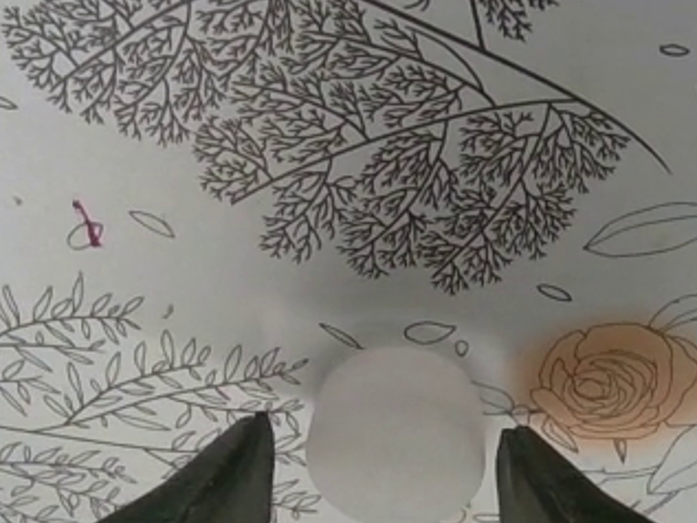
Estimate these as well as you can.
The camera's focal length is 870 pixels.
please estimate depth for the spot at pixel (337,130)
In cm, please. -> approximately 13.1 centimeters
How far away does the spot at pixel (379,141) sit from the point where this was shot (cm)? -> approximately 13.1 centimeters
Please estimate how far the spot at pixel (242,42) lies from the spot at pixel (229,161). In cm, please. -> approximately 1.9 centimeters
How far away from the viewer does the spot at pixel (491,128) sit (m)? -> approximately 0.128 meters
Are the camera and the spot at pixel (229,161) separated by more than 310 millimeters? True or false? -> false
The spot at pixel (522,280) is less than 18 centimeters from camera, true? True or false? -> true
